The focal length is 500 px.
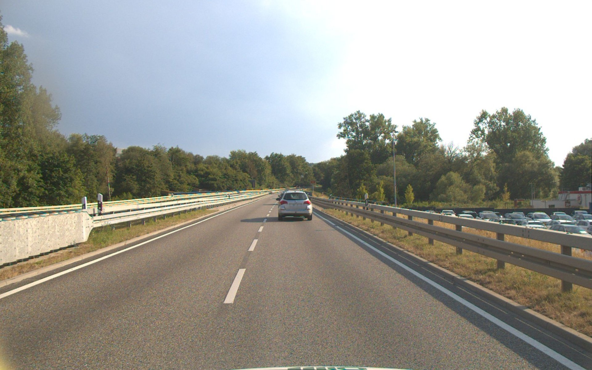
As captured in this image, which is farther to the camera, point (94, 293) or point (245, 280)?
point (245, 280)

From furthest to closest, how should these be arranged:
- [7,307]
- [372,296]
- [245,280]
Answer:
[245,280] > [372,296] > [7,307]

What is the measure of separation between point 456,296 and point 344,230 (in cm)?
1406

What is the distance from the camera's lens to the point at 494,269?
872 centimetres

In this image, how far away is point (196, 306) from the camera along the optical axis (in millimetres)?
6671

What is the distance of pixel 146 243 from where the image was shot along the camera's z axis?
15.5 m

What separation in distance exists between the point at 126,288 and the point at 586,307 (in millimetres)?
6524

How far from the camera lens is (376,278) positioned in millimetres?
9070

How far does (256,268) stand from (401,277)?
117 inches

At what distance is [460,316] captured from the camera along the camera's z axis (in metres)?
6.30

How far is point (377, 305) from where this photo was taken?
22.3ft

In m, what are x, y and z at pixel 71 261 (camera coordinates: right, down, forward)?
(-4.80, 1.60, 10.45)

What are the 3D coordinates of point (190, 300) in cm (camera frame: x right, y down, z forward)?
(-155, 159, 699)

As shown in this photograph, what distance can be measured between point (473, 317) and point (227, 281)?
13.7 ft

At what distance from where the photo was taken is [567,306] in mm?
6170

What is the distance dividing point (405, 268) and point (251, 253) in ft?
14.1

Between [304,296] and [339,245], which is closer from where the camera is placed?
[304,296]

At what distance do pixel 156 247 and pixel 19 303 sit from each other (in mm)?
7721

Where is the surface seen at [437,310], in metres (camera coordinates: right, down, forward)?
(1.84, 1.64, 6.68)

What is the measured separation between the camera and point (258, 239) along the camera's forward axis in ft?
56.2

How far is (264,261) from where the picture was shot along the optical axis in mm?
11529

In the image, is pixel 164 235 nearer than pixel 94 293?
No

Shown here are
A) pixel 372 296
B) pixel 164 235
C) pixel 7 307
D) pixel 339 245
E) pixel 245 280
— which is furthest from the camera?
pixel 164 235
